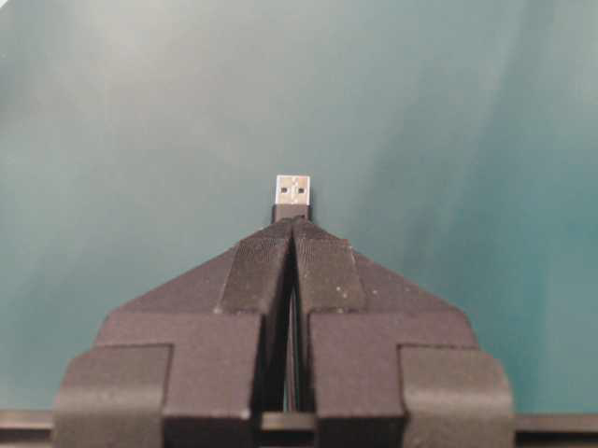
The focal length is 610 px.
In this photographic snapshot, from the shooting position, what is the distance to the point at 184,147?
222 millimetres

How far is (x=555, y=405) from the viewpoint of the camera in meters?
0.18

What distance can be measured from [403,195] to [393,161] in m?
0.01

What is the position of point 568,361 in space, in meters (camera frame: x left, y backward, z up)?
(-0.086, -0.190, -0.041)

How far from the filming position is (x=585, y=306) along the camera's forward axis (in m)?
0.20

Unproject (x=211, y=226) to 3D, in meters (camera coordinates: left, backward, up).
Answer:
(0.029, -0.213, 0.002)

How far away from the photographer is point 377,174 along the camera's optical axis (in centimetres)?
21.8

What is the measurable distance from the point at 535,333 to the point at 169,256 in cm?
12.4

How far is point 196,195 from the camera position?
0.22m

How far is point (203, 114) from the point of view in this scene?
22.5cm

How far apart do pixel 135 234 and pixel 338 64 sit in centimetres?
9.8

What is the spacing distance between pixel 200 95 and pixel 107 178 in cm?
4.6

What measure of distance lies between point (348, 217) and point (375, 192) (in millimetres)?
14

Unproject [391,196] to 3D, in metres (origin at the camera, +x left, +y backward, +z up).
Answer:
(-0.035, -0.216, 0.013)

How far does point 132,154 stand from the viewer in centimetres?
22.2

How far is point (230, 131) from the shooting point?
223 millimetres

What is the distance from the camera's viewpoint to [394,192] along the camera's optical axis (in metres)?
0.22
